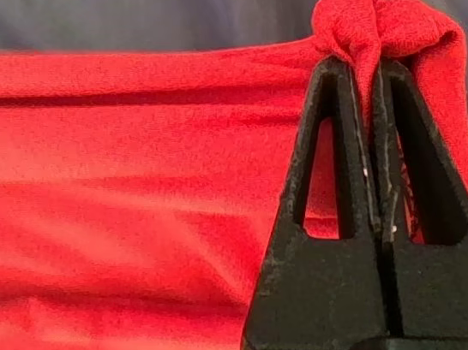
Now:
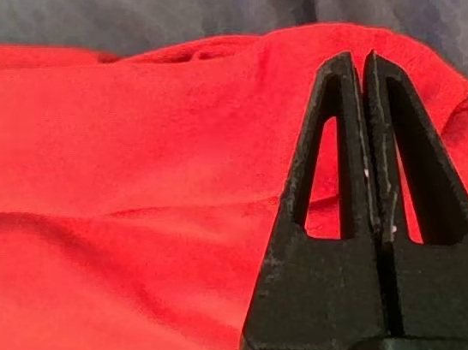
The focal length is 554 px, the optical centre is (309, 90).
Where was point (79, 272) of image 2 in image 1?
out of view
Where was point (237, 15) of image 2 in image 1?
hidden
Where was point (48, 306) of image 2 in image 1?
out of view
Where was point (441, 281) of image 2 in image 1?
on the gripper
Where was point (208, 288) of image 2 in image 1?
out of view
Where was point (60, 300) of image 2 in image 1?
out of view
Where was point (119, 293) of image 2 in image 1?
out of view
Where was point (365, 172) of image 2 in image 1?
on the gripper
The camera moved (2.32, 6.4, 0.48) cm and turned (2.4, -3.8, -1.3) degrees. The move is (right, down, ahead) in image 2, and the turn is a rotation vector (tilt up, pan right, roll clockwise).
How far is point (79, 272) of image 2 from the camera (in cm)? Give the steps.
Same point in image 1: out of view, so can't triangulate
Estimated depth: about 19.3 cm
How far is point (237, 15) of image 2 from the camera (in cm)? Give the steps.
Same point in image 1: hidden, so can't triangulate
Estimated depth: about 20.3 cm
